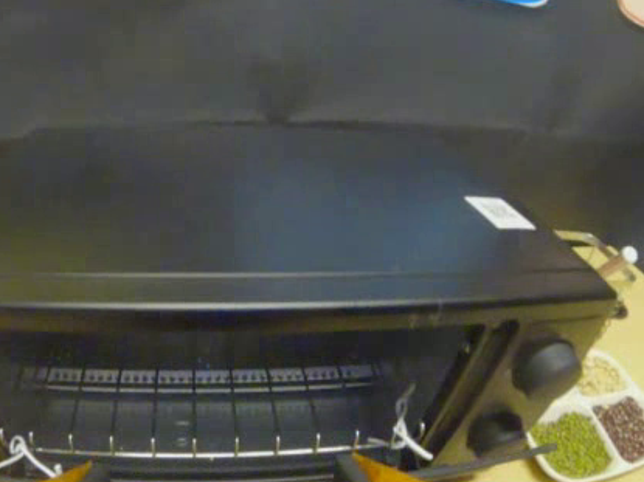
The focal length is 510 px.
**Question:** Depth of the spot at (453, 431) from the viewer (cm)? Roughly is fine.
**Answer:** around 27 cm

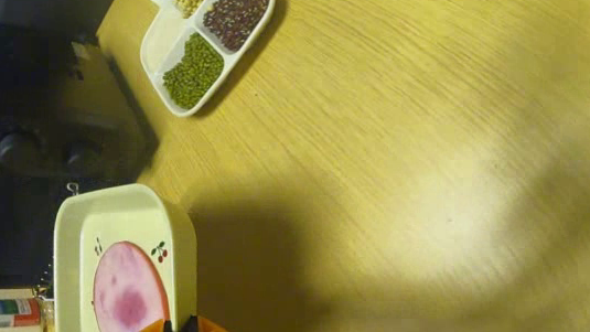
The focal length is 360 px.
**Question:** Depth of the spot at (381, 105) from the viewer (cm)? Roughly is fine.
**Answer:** around 21 cm

